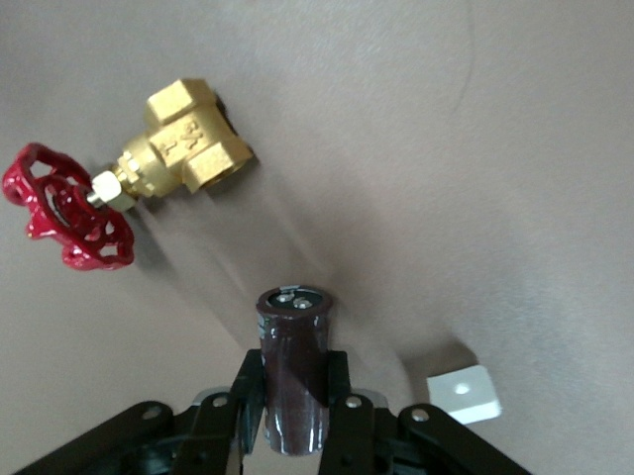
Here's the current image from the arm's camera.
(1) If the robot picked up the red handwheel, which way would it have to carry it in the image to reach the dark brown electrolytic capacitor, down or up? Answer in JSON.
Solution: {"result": "down"}
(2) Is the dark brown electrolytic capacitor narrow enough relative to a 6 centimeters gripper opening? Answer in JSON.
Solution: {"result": true}
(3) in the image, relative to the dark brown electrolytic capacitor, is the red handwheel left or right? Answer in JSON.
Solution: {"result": "left"}
